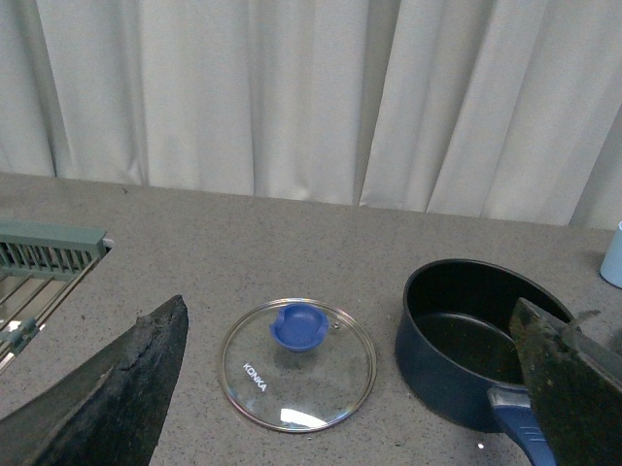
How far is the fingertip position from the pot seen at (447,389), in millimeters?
299 millimeters
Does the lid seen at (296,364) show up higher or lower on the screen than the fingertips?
lower
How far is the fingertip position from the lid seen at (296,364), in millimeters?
338 millimeters
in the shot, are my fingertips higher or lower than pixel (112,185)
lower
